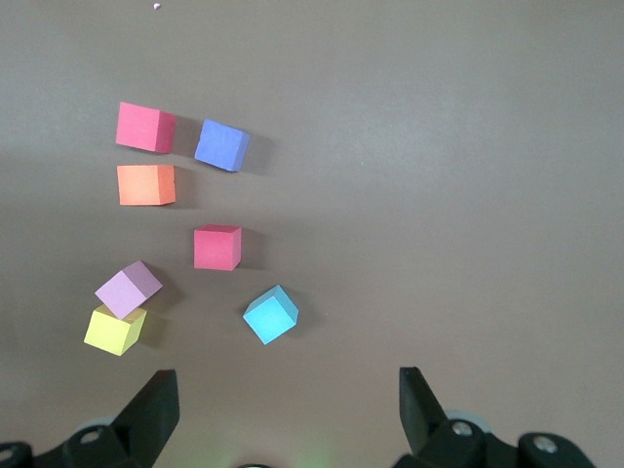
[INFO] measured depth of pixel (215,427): 69 centimetres
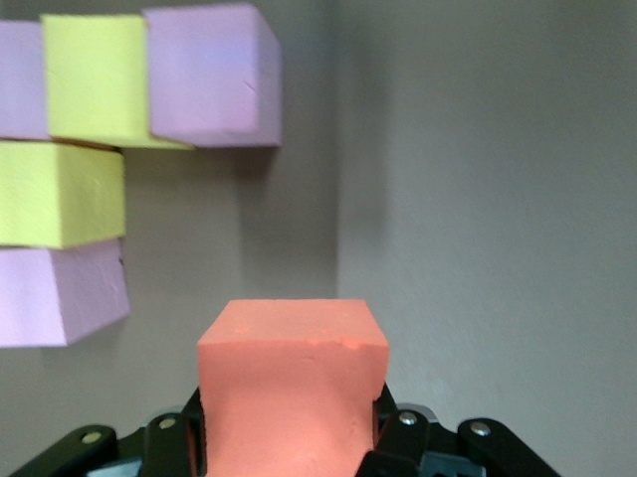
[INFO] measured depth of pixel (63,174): 22 centimetres
